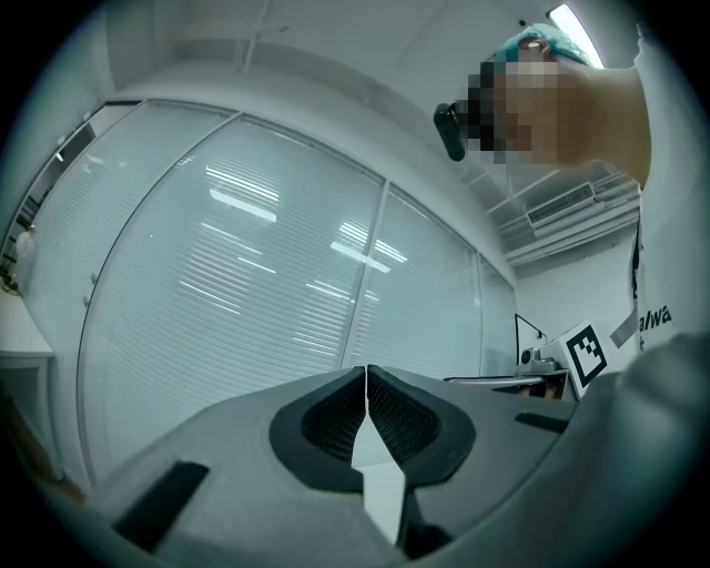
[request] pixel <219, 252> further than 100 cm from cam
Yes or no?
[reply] No
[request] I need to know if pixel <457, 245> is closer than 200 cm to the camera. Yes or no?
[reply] Yes
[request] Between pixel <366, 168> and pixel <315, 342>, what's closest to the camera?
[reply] Pixel <315, 342>
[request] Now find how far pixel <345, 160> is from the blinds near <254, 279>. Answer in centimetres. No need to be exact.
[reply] 95 cm
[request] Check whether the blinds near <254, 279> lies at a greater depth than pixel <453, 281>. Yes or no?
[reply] No
